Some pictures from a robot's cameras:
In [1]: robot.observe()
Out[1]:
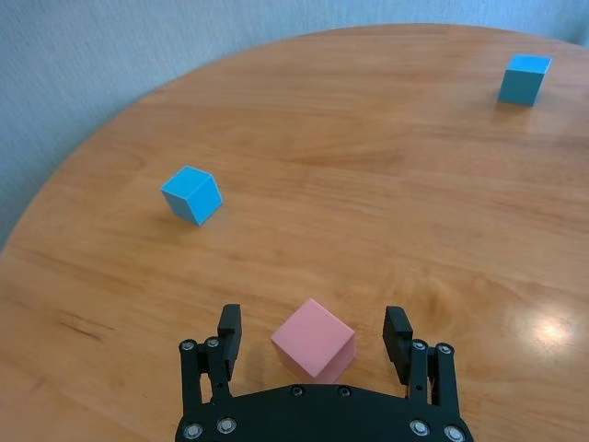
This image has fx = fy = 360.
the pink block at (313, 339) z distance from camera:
172 mm
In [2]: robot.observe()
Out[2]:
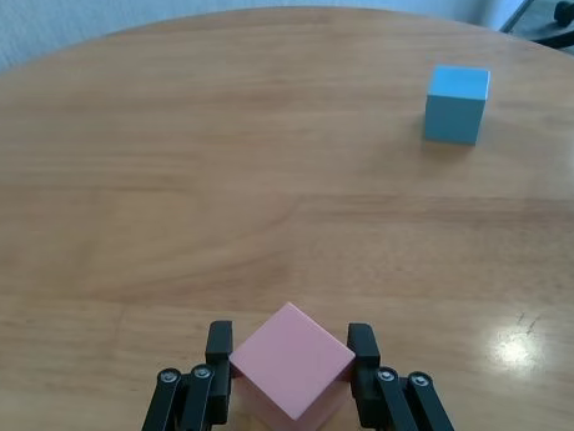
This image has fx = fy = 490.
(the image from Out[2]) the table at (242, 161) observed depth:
289 mm
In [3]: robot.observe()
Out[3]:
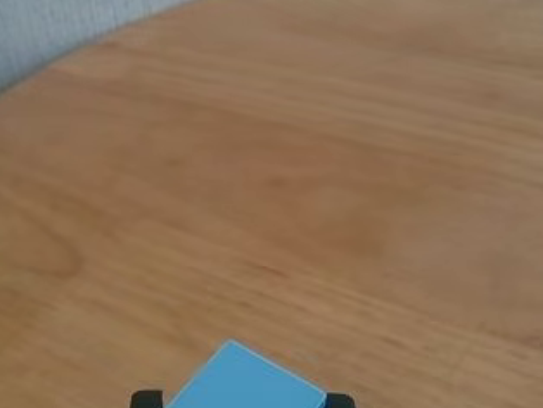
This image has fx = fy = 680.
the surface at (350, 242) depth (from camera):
248 mm
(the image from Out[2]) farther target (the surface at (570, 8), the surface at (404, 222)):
The surface at (570, 8)
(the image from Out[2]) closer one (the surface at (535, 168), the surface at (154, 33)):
The surface at (535, 168)
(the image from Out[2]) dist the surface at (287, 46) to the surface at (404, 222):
197 mm
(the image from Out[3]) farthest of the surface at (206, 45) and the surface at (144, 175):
The surface at (206, 45)
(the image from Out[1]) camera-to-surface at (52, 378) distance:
217 mm
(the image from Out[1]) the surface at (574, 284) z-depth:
203 mm
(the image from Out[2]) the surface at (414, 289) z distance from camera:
217 mm
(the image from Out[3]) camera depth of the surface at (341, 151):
287 mm
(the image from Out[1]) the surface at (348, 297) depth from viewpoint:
222 mm
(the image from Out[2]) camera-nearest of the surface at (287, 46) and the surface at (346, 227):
The surface at (346, 227)
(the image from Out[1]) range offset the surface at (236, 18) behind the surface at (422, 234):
256 mm
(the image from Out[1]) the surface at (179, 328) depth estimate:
227 mm
